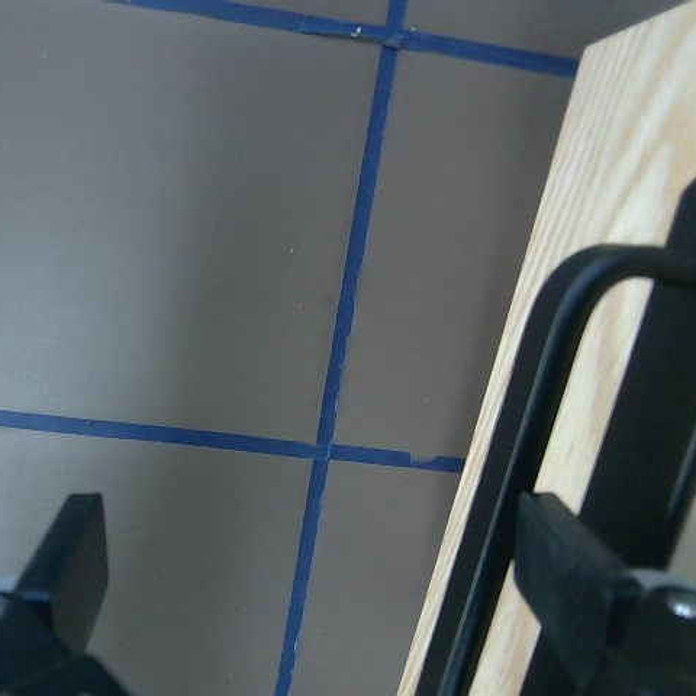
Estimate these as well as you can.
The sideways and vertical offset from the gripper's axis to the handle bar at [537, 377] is 0.045 metres right and 0.036 metres up.
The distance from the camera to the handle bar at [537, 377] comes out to 0.137 metres.
